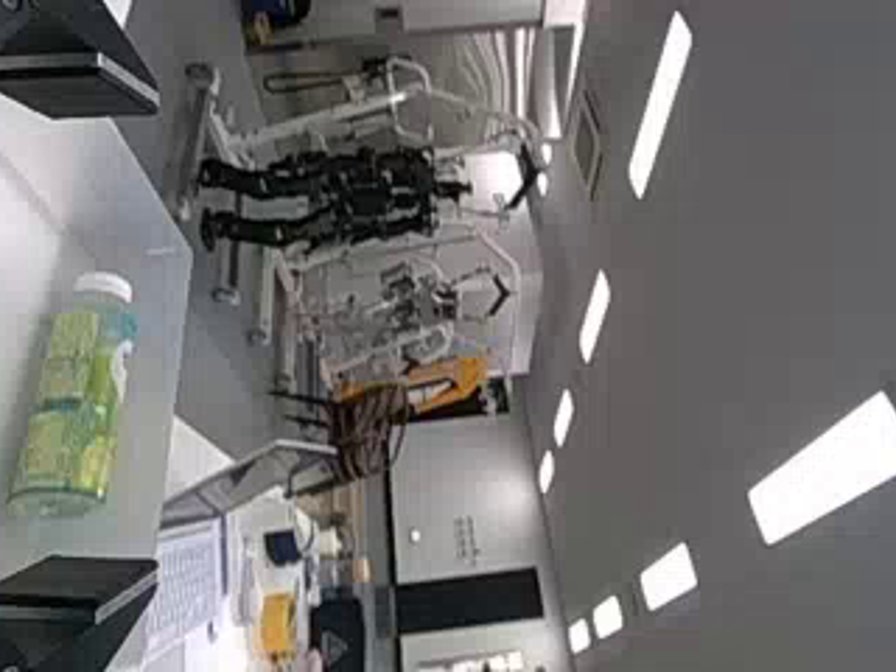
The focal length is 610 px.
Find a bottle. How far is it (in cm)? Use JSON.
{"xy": [68, 452], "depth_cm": 39.6}
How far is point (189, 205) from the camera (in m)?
2.815
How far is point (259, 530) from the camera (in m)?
1.232
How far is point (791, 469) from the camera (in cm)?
274.5
